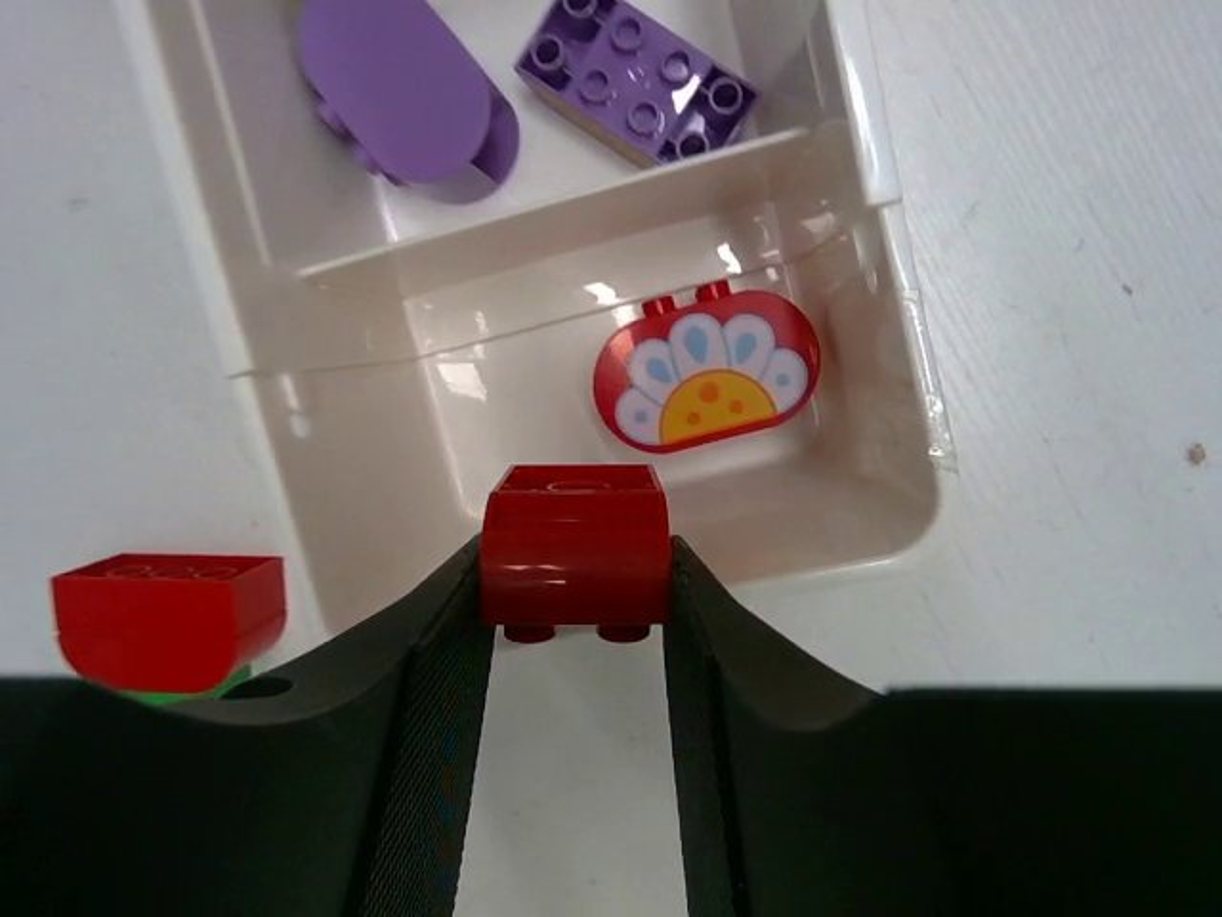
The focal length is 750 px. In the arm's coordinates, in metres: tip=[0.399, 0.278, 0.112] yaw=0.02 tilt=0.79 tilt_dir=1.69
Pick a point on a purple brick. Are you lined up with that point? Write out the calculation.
Purple brick: at (600, 62)
Going straight down, the gripper lands at: (579, 552)
Offset right in the picture: about -0.006 m, after correcting for the viewing angle (in raw pixels, the point is right of the landing spot)
Offset up in the picture: about 0.123 m
Picture right, in the arm's axes = (cos(yaw), sin(yaw)) = (cos(0.02), sin(0.02)) = (1.000, 0.020)
Picture up, in the arm's axes = (-sin(yaw), cos(yaw)) = (-0.020, 1.000)
Move = offset right * picture right + offset up * picture up = -0.006 * (1.000, 0.020) + 0.123 * (-0.020, 1.000) = (-0.008, 0.123) m
Goal = tip + move = (0.399, 0.278) + (-0.008, 0.123) = (0.391, 0.401) m
Distance to move = sqrt((-0.008)^2 + 0.123^2) = 0.123 m
Lined up (within 0.02 m)? 0.123 >= 0.02, so no
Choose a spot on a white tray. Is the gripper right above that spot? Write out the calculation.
White tray: at (413, 339)
Going straight down, the gripper lands at: (579, 552)
Offset right in the picture: about -0.069 m
Offset up in the picture: about 0.048 m
Picture right, in the arm's axes = (cos(yaw), sin(yaw)) = (cos(0.02), sin(0.02)) = (1.000, 0.020)
Picture up, in the arm's axes = (-sin(yaw), cos(yaw)) = (-0.020, 1.000)
Move = offset right * picture right + offset up * picture up = -0.069 * (1.000, 0.020) + 0.048 * (-0.020, 1.000) = (-0.070, 0.047) m
Goal = tip + move = (0.399, 0.278) + (-0.070, 0.047) = (0.329, 0.325) m
Distance to move = sqrt((-0.070)^2 + 0.047^2) = 0.084 m
Lined up (within 0.02 m)? 0.084 >= 0.02, so no
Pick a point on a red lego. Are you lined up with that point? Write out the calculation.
Red lego: at (149, 621)
Going straight down, the gripper lands at: (579, 552)
Offset right in the picture: about -0.150 m
Offset up in the picture: about -0.044 m
Picture right, in the arm's axes = (cos(yaw), sin(yaw)) = (cos(0.02), sin(0.02)) = (1.000, 0.020)
Picture up, in the arm's axes = (-sin(yaw), cos(yaw)) = (-0.020, 1.000)
Move = offset right * picture right + offset up * picture up = -0.150 * (1.000, 0.020) + (-0.044) * (-0.020, 1.000) = (-0.149, -0.047) m
Goal = tip + move = (0.399, 0.278) + (-0.149, -0.047) = (0.250, 0.231) m
Distance to move = sqrt((-0.149)^2 + (-0.047)^2) = 0.156 m
Lined up (within 0.02 m)? 0.156 >= 0.02, so no
